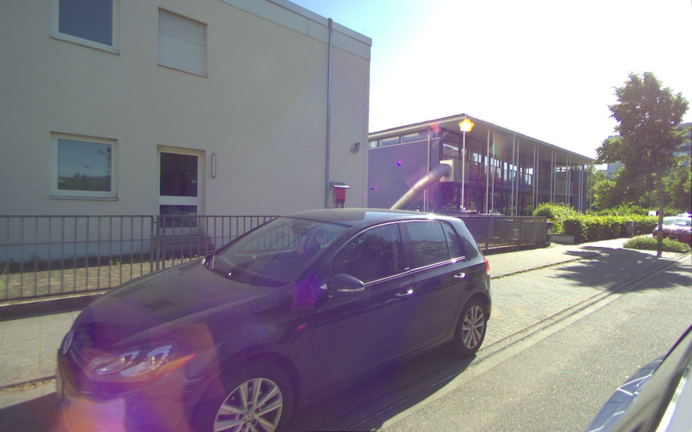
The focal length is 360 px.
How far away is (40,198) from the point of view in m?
8.29

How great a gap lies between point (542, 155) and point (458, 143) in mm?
14474

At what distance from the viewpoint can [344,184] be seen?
14.1 meters

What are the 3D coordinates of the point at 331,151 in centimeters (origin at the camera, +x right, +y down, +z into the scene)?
(-39, -223, 1373)

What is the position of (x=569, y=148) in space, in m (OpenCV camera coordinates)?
(20.49, -5.48, 32.14)

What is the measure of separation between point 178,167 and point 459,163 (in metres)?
16.6

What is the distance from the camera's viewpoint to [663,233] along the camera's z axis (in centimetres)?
1642

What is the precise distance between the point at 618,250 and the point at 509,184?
1403 cm

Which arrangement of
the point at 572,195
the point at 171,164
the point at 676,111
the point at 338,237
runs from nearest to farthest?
the point at 338,237
the point at 171,164
the point at 676,111
the point at 572,195

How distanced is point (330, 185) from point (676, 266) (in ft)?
36.2

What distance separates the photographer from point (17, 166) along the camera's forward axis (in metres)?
7.99

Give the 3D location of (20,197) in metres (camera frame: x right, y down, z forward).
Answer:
(-7.22, -0.31, 8.06)

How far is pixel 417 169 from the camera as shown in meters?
24.7

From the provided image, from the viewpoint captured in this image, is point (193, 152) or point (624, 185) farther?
point (624, 185)

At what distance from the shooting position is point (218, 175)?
10.9 meters

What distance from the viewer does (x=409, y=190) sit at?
2333 cm

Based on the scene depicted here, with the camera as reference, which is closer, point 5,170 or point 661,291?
point 661,291

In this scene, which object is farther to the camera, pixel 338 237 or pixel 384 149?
pixel 384 149

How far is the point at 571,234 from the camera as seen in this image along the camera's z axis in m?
17.4

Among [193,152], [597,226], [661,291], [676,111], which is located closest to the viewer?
[661,291]

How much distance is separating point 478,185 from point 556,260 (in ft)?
58.5

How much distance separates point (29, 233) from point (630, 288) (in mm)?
13070

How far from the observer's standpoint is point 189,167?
13054 mm
